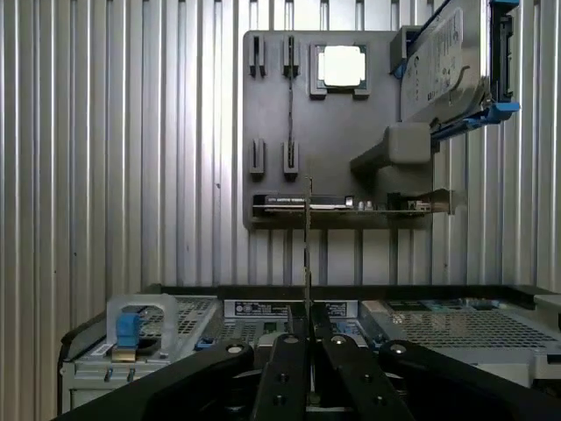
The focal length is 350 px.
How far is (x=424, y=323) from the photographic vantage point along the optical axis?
0.296 m

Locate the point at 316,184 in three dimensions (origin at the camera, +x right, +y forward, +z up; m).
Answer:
(0.039, 0.373, 0.032)

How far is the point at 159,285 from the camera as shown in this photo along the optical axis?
368 mm

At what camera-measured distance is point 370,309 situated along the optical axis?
33.5cm

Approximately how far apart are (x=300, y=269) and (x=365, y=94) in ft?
0.660

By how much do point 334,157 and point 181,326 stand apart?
22.7 cm

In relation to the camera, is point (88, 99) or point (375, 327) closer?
point (375, 327)

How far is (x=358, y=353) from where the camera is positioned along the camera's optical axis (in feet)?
0.334

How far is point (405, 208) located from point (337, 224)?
0.254 ft

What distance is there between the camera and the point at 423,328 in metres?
0.280

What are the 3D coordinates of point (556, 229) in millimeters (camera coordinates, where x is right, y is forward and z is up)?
(311, 384, -17)

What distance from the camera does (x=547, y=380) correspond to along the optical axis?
0.772 feet

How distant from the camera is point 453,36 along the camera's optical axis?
265 mm

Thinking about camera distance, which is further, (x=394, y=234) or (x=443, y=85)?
(x=394, y=234)

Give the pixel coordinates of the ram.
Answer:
(306, 254)

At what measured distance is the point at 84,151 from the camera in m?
0.380

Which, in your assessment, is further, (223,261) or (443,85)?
(223,261)

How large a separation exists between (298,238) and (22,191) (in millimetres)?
312
